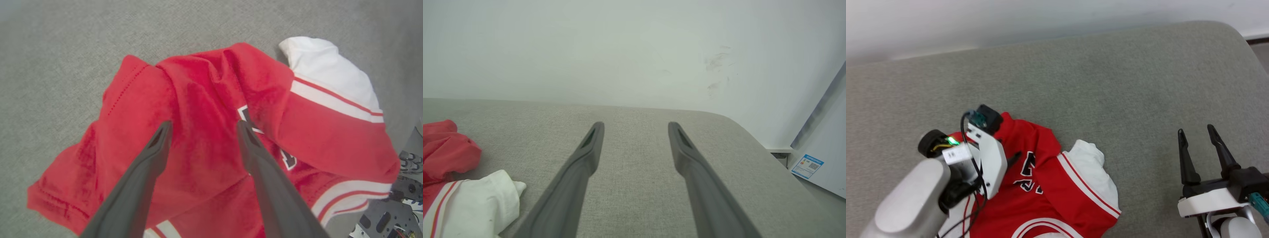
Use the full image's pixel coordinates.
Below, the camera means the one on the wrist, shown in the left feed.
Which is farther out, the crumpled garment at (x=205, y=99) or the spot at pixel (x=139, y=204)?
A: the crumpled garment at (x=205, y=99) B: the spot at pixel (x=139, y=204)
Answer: A
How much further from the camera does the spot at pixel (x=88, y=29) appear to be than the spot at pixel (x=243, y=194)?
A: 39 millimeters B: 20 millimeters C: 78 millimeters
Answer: A
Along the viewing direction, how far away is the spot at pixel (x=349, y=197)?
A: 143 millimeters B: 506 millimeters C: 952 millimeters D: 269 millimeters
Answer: A
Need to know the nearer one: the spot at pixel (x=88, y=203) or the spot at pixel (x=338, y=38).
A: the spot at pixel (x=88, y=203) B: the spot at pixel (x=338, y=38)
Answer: A
